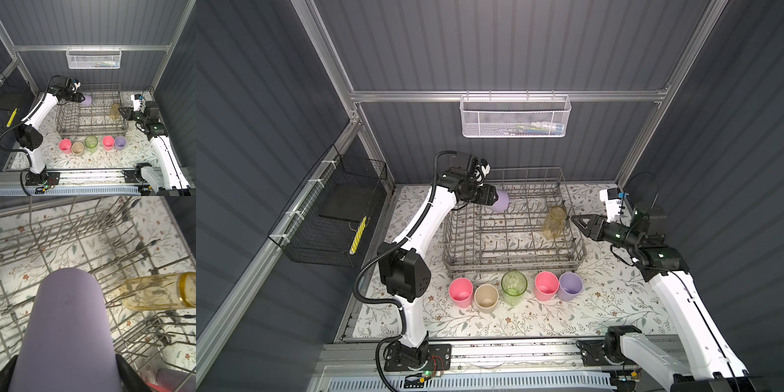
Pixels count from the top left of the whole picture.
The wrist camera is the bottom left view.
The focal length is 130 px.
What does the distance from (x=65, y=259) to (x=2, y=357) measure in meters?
0.27

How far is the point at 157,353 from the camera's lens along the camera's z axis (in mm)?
411

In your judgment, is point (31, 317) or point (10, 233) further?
point (10, 233)

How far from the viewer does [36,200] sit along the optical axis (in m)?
0.34

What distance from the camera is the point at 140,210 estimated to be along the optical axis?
1.724 feet

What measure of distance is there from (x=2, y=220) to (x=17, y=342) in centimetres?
28.7

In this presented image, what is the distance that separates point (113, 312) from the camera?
15.46 inches

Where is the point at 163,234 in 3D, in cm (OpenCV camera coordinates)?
(23.8, -21.4, 55.9)

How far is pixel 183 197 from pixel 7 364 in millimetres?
776

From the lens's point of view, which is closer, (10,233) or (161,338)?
(10,233)

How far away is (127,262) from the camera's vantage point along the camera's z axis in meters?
0.45

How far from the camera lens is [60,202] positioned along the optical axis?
365 millimetres

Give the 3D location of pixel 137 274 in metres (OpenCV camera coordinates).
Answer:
(0.120, -0.061, 0.462)

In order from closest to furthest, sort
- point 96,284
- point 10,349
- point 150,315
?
1. point 96,284
2. point 10,349
3. point 150,315

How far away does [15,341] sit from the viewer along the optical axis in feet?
0.85

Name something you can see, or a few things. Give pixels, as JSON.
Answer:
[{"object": "amber glass cup", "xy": [161, 292]}, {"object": "lilac cup", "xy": [67, 324]}]

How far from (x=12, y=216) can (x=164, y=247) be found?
0.53 m

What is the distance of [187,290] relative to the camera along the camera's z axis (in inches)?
10.29
